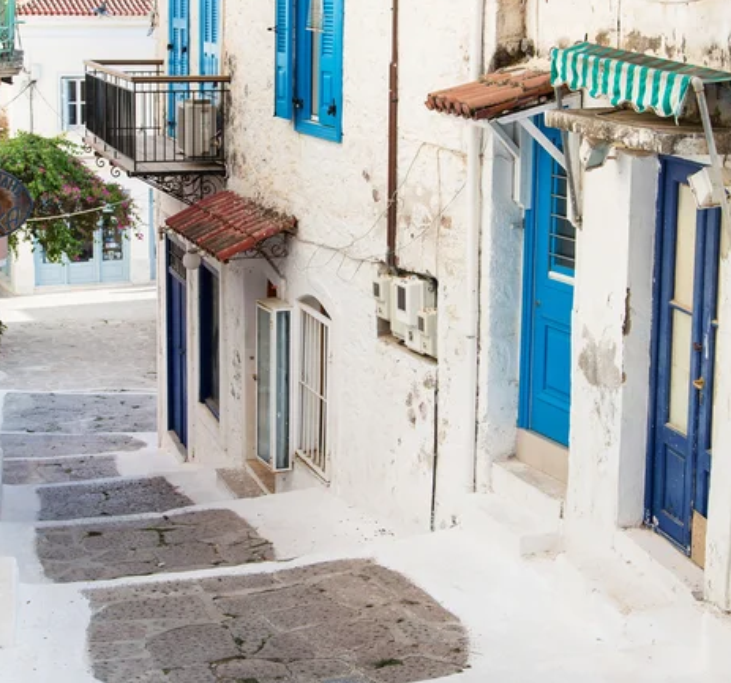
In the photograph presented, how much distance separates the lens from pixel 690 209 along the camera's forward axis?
7.42 m

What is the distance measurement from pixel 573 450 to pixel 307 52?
542cm

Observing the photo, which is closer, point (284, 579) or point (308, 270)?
point (284, 579)

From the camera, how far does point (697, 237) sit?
725cm

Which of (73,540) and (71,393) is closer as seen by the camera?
(73,540)

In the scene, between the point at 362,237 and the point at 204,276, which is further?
the point at 204,276

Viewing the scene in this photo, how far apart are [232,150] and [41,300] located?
20320 mm

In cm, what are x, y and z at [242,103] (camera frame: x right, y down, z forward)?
(-122, -236, 1426)

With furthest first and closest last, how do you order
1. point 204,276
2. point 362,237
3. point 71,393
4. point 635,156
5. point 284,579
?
point 71,393 → point 204,276 → point 362,237 → point 284,579 → point 635,156

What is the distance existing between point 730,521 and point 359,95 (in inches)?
217

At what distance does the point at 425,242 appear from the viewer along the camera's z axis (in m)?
10.1

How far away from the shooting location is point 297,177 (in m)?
12.7

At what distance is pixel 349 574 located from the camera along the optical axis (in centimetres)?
902

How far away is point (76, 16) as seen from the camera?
3515 cm

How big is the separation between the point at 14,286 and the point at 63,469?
18.7 m

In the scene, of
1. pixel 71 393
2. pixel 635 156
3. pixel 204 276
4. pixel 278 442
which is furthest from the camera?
pixel 71 393

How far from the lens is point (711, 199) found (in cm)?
650

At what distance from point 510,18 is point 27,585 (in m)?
4.71

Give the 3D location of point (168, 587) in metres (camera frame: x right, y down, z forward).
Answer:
(-1.23, 1.54, 9.01)

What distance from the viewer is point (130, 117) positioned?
14.6m

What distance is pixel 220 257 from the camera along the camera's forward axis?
12.6 metres

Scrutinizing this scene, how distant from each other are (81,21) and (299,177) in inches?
958

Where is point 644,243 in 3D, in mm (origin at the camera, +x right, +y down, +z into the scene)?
(1481, -519, 7699)
